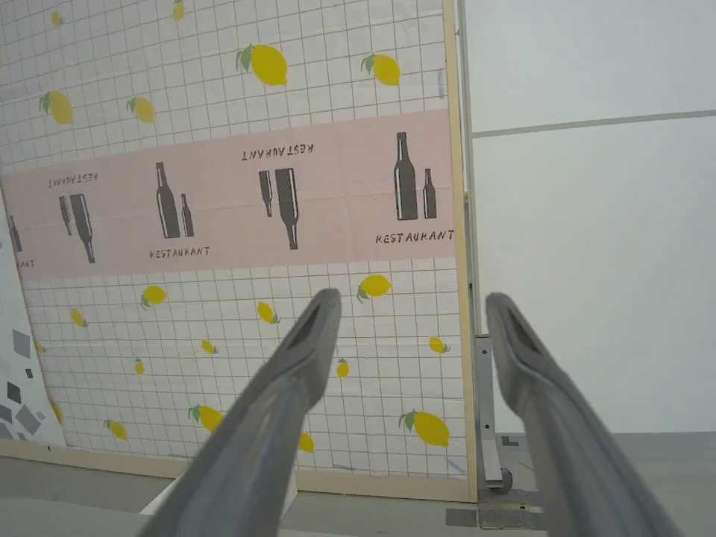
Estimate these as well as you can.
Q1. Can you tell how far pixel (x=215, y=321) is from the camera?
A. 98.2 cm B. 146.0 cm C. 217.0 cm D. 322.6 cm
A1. A

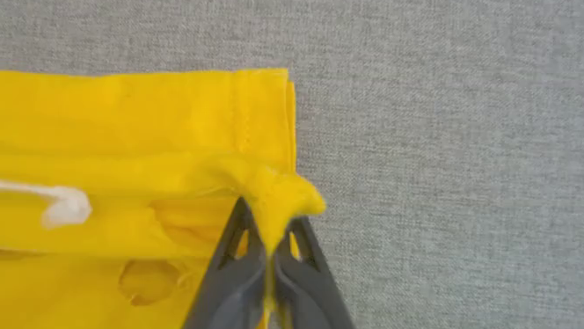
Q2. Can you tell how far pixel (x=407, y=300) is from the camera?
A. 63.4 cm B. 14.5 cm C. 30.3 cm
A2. B

